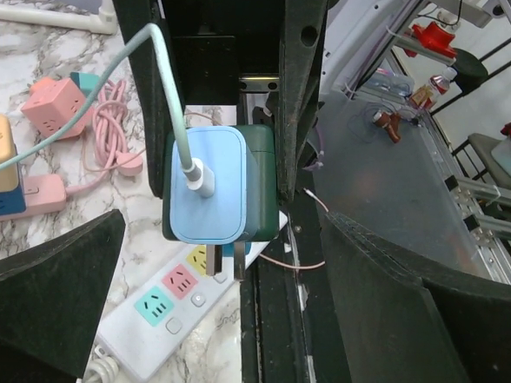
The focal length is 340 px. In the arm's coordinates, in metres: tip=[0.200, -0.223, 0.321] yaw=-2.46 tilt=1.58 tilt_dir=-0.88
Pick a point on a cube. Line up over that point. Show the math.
Cube: at (261, 174)
Going straight down, the gripper lands at: (223, 221)
Gap right in the image ~ 0.015 m
Gap up in the image ~ 0.022 m
Image right, in the arm's axes = (cos(yaw), sin(yaw)) = (cos(-2.46), sin(-2.46)) = (-0.777, -0.630)
Image up, in the arm's axes = (-sin(yaw), cos(yaw)) = (0.630, -0.777)
Move = gap right * image right + gap up * image up = 0.015 * (-0.777, -0.630) + 0.022 * (0.630, -0.777) = (0.002, -0.027) m
New position = tip + move = (0.200, -0.223) + (0.002, -0.027) = (0.202, -0.250) m
Distance to move = sqrt(0.002**2 + (-0.027)**2) = 0.027 m
Lined up already (within 0.02 m)? 0.027 >= 0.02, so no
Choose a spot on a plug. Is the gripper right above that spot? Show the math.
Plug: at (205, 183)
Going straight down, the gripper lands at: (223, 221)
Gap right in the image ~ -0.017 m
Gap up in the image ~ -0.015 m, after correcting for the viewing angle (in raw pixels, the point is above the landing spot)
Image right, in the arm's axes = (cos(yaw), sin(yaw)) = (cos(-2.46), sin(-2.46)) = (-0.777, -0.630)
Image up, in the arm's axes = (-sin(yaw), cos(yaw)) = (0.630, -0.777)
Move = gap right * image right + gap up * image up = -0.017 * (-0.777, -0.630) + (-0.015) * (0.630, -0.777) = (0.004, 0.022) m
New position = tip + move = (0.200, -0.223) + (0.004, 0.022) = (0.204, -0.201) m
Distance to move = sqrt(0.004**2 + 0.022**2) = 0.022 m
Lined up (within 0.02 m)? 0.022 >= 0.02, so no
